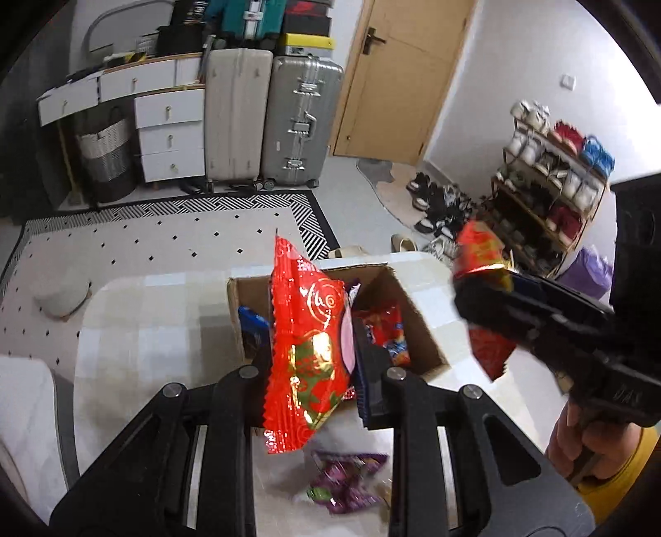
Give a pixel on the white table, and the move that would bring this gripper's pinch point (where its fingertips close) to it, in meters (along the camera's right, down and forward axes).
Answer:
(157, 326), offset (-0.275, 0.078, 0.214)

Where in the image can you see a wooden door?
(405, 79)

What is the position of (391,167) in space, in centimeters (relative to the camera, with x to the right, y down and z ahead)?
(68.3, -93.7, 243.0)

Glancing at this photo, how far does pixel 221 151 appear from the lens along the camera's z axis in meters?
1.355

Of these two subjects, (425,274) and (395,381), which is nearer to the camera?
(395,381)

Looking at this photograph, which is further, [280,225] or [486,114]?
[486,114]

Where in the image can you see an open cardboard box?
(417, 314)

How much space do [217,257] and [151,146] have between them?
2.919ft

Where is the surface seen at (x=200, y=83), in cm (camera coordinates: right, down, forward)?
(-67.8, -96.4, 103.4)

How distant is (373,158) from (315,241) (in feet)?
5.352

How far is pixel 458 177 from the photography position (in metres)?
2.333

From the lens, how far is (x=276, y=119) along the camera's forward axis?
50.66 inches

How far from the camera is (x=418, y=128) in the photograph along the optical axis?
93.58 inches

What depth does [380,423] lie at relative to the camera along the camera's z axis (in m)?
0.069

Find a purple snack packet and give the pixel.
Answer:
(347, 481)

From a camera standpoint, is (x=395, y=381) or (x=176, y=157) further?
(x=176, y=157)

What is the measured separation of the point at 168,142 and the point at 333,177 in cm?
124.5

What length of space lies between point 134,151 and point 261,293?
1686 millimetres

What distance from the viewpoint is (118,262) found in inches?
37.99

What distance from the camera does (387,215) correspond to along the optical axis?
173.3 centimetres

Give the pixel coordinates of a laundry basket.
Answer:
[105, 152]

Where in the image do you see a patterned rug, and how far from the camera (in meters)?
(165, 235), 1.149 meters

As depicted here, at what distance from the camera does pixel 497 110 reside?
1642 mm
